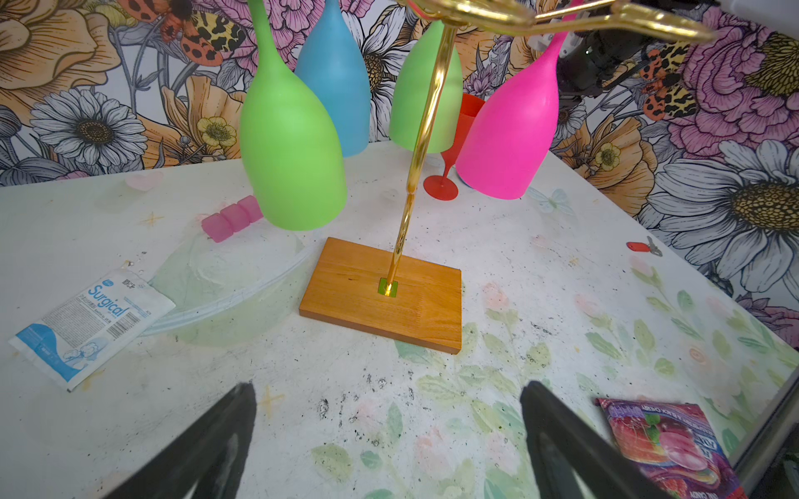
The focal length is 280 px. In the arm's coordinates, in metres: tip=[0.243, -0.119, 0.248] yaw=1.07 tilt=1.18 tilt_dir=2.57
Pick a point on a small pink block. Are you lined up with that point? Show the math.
Small pink block: at (217, 227)
Going straight down, the gripper lands at: (351, 463)
Offset right in the picture: about -0.225 m
Offset up in the picture: about 0.266 m
Picture right, in the arm's axes = (cos(yaw), sin(yaw)) = (cos(1.07), sin(1.07)) = (0.480, 0.877)
Picture up, in the arm's axes = (-sin(yaw), cos(yaw)) = (-0.877, 0.480)
Move = offset right * picture right + offset up * picture up = -0.225 * (0.480, 0.877) + 0.266 * (-0.877, 0.480) = (-0.341, -0.070) m
Goal = tip + move = (0.243, -0.119) + (-0.341, -0.070) = (-0.098, -0.189) m
Distance to move = sqrt((-0.341)^2 + (-0.070)^2) = 0.348 m
Lined up (within 0.02 m)? 0.348 >= 0.02, so no
